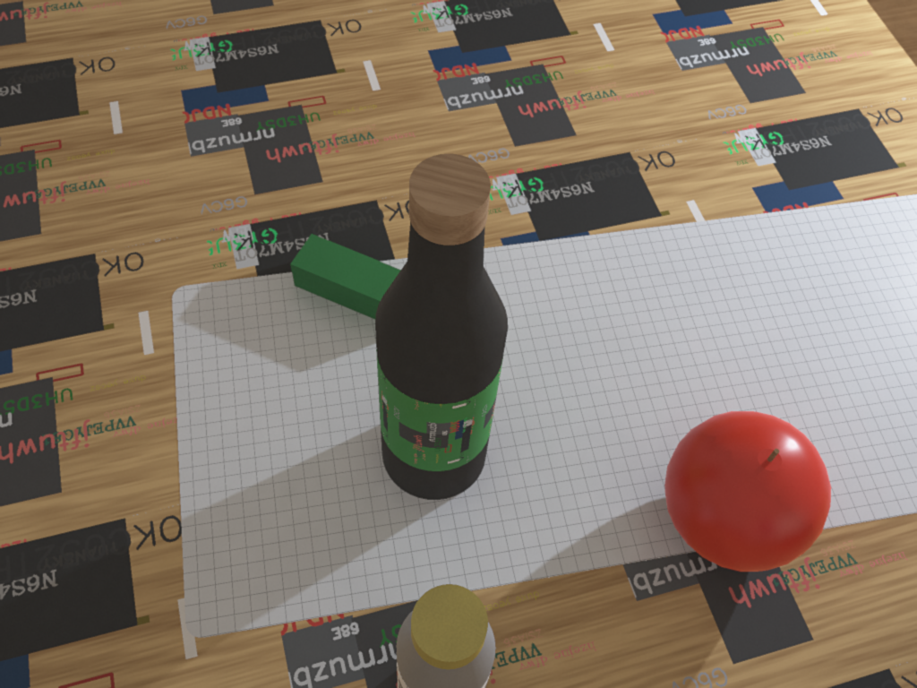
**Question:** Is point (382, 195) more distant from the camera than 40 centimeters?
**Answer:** Yes.

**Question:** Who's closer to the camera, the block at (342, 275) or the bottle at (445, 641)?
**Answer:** The bottle.

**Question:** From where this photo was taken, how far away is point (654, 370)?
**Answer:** About 57.9 centimeters.

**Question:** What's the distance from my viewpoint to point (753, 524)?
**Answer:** About 45.9 centimeters.

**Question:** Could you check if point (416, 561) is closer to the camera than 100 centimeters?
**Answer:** Yes.

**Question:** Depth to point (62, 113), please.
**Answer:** About 66.6 centimeters.

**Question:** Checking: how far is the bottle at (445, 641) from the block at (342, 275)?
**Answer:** About 27.2 centimeters.

